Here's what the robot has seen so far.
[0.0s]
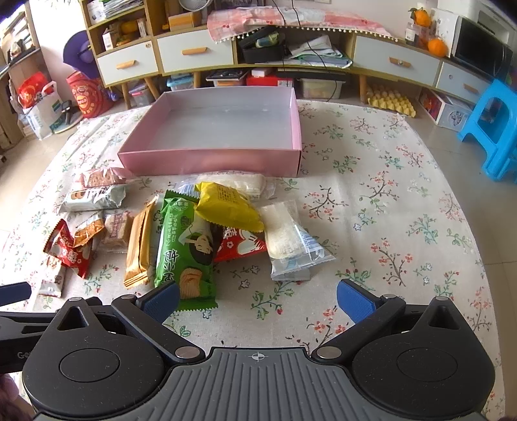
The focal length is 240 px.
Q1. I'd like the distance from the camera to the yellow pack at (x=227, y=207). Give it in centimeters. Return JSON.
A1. {"estimate_cm": 20}

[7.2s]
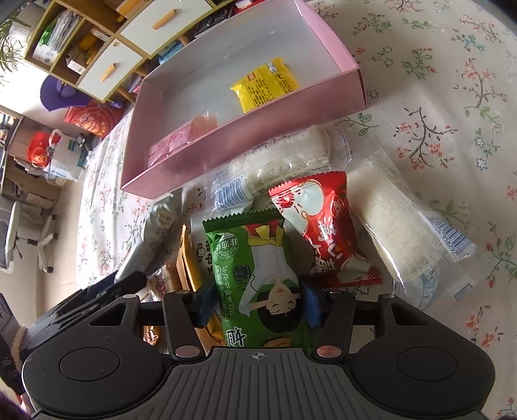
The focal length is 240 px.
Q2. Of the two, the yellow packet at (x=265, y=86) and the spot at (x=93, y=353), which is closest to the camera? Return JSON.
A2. {"estimate": "spot at (x=93, y=353)"}

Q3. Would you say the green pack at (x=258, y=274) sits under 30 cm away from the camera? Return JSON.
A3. {"estimate": true}

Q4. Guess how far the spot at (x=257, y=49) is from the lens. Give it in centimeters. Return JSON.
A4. {"estimate_cm": 24}

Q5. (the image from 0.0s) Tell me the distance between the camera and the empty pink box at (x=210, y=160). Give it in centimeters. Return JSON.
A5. {"estimate_cm": 29}

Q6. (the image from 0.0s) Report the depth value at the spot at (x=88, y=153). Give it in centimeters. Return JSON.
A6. {"estimate_cm": 38}

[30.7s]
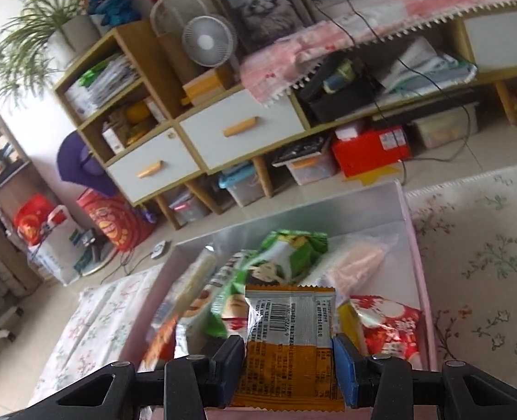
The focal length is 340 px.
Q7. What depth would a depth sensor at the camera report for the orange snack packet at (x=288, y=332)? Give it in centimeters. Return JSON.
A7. {"estimate_cm": 13}

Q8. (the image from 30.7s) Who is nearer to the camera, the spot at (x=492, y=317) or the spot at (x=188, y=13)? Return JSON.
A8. {"estimate": "spot at (x=492, y=317)"}

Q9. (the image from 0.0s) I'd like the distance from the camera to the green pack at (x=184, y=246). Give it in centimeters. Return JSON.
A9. {"estimate_cm": 20}

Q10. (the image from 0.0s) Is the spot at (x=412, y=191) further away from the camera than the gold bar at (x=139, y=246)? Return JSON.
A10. {"estimate": true}

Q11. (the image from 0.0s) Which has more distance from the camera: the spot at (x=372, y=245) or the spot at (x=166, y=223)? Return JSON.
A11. {"estimate": "spot at (x=372, y=245)"}

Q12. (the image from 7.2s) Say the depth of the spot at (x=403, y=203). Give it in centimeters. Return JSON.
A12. {"estimate_cm": 11}

